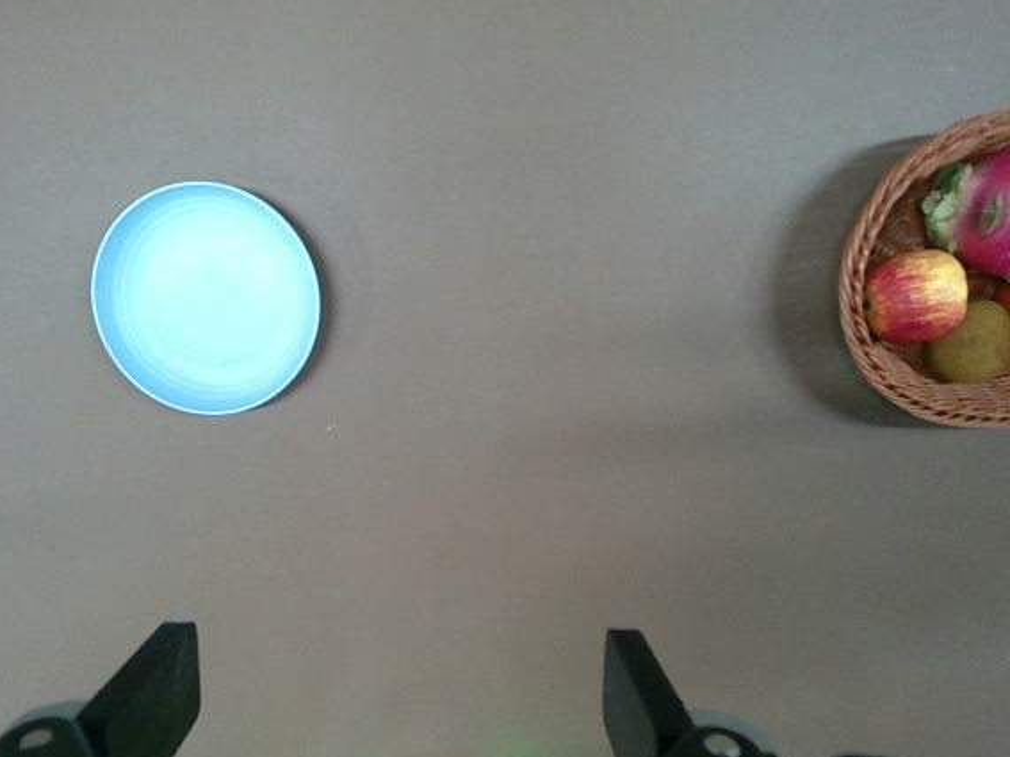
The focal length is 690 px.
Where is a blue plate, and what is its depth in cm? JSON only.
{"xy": [203, 300], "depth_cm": 60.9}
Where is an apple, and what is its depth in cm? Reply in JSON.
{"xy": [914, 296], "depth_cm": 51.7}
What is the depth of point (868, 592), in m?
0.65
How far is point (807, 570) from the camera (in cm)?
65.0
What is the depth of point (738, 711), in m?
0.68
